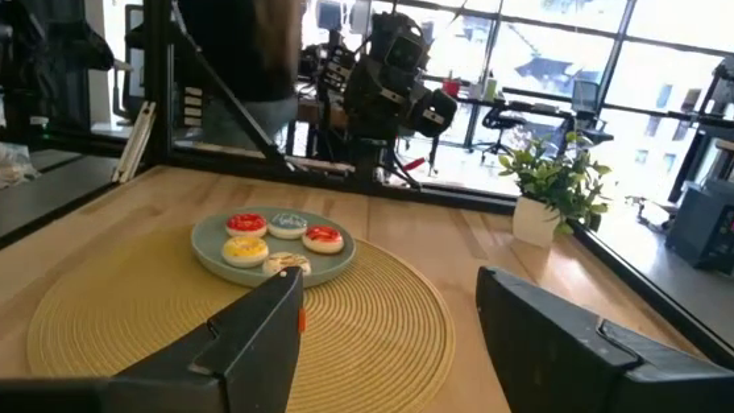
Question: In this picture, how far from the camera is the surface at column 384, row 99 (meters)? Round it.
Answer: The camera is 0.6 m from the surface at column 384, row 99.

Question: In this picture, how far from the camera is the surface at column 596, row 115 (meters)? Round it.
Answer: The camera is 4.3 m from the surface at column 596, row 115.

Question: In this picture, how far from the camera is the surface at column 583, row 17 (meters)? Round it.
Answer: The camera is 4.2 m from the surface at column 583, row 17.

Question: In this picture, how far from the camera is the surface at column 651, row 93 (meters)? Round it.
Answer: The camera is 4.1 m from the surface at column 651, row 93.

Question: In this picture, how far from the camera is the surface at column 642, row 218 (meters)? Round it.
Answer: The camera is 3.9 m from the surface at column 642, row 218.

Question: In this picture, how far from the camera is the surface at column 21, row 288 (meters)? Round it.
Answer: The camera is 0.4 m from the surface at column 21, row 288.

